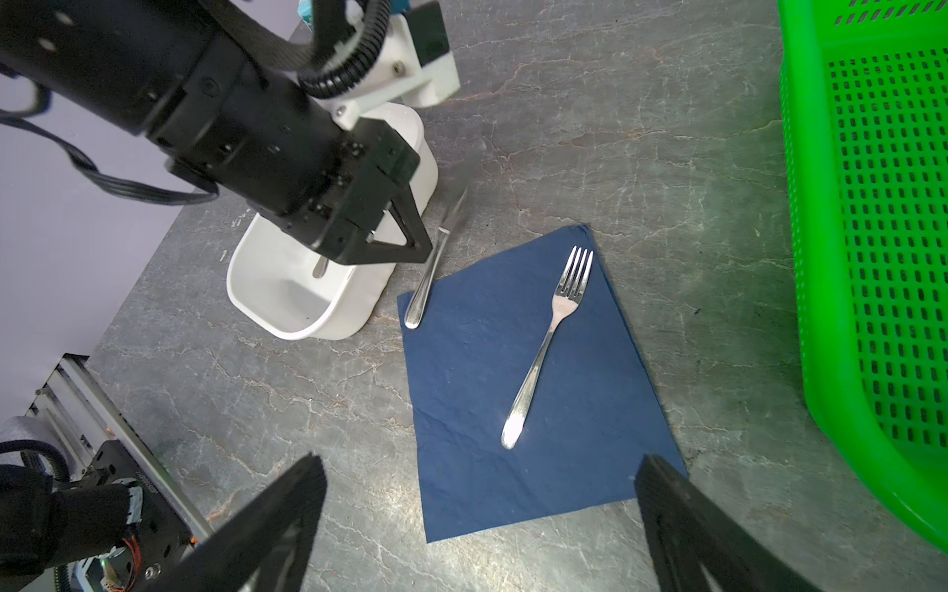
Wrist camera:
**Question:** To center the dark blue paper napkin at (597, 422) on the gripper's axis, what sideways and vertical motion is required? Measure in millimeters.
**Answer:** right 92 mm, down 113 mm

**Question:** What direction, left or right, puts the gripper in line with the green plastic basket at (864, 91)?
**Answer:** right

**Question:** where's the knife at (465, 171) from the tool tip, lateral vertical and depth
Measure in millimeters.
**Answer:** left 10 mm, up 25 mm, forward 327 mm

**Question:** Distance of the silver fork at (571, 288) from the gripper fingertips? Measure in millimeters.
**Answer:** 218 mm

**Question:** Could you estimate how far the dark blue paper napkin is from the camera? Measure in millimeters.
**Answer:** 252 mm

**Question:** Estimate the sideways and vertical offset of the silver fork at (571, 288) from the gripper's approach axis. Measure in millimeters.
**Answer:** right 83 mm, down 47 mm

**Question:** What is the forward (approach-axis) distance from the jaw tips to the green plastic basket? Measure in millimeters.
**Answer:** 232 mm

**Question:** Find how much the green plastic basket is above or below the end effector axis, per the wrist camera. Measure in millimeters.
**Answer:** up 97 mm

